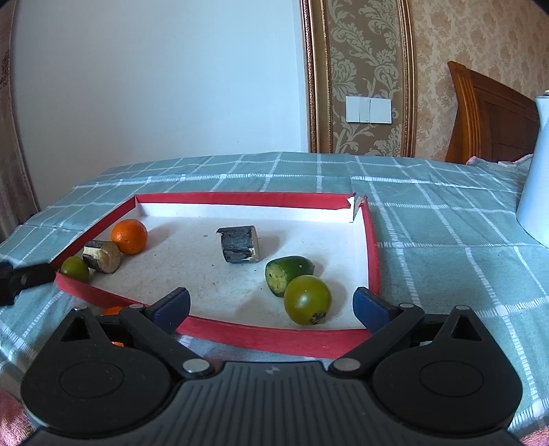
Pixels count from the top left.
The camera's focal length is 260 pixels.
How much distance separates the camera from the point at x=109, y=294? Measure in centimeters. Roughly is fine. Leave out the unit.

16

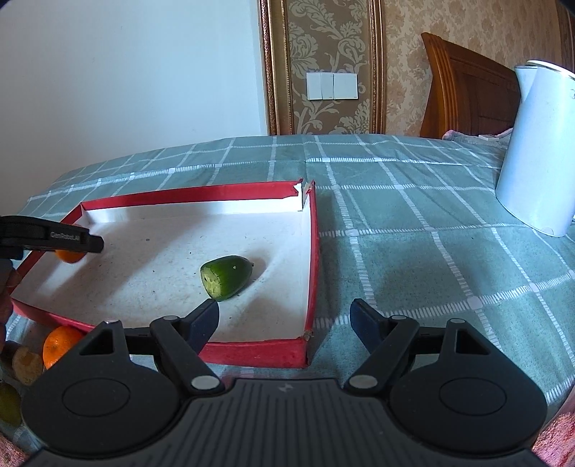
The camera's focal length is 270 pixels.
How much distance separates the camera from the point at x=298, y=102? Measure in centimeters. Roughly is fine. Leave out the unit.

74

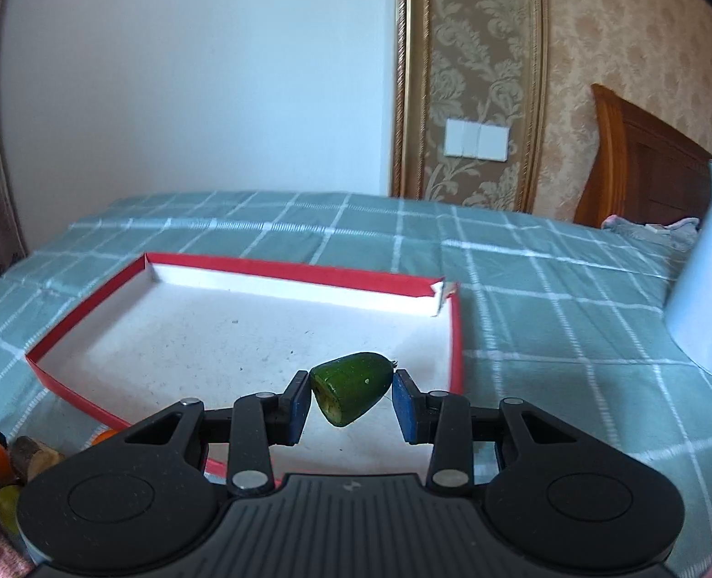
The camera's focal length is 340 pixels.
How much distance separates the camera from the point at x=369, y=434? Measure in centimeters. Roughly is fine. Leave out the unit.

19

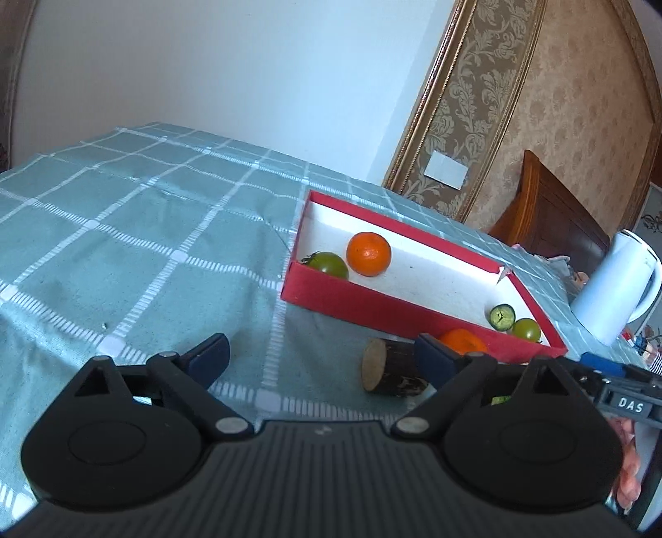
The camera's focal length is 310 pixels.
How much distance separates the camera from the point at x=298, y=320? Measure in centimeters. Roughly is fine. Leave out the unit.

21

